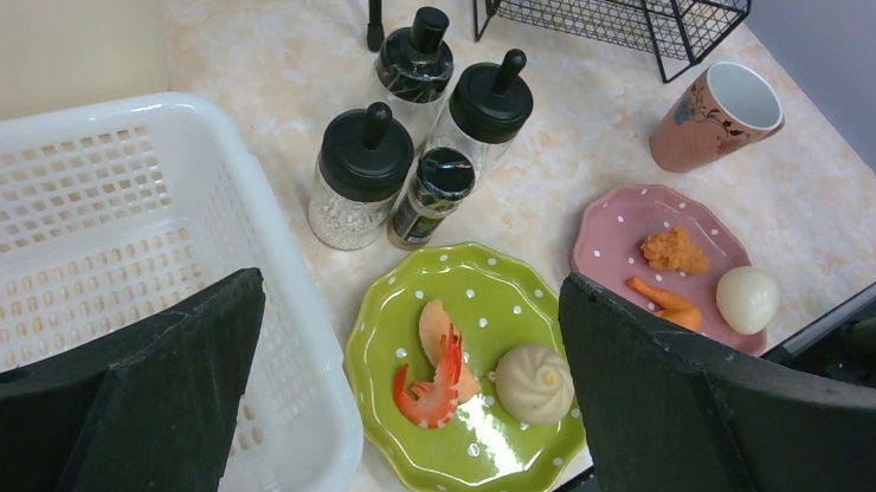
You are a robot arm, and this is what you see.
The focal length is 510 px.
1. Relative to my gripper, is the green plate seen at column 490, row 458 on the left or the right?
right
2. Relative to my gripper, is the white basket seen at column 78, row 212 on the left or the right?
left
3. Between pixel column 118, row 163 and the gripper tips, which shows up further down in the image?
the gripper tips
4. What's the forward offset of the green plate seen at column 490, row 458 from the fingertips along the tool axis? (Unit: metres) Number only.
0.024
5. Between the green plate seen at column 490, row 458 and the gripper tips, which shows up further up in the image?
the gripper tips
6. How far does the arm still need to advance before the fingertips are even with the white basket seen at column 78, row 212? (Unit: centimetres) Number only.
14.5
